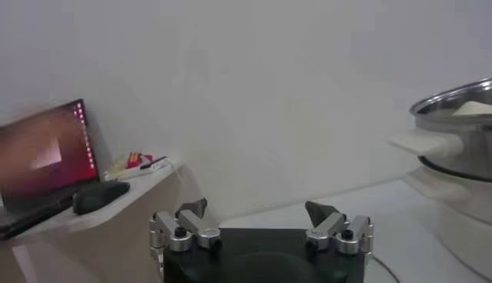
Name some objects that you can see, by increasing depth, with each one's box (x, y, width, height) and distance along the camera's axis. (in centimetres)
white electric cooking pot: [390, 78, 102, 201], 28.2 cm
glass pot lid: [410, 77, 82, 48], 37.9 cm
laptop: [0, 99, 100, 141], 71.9 cm

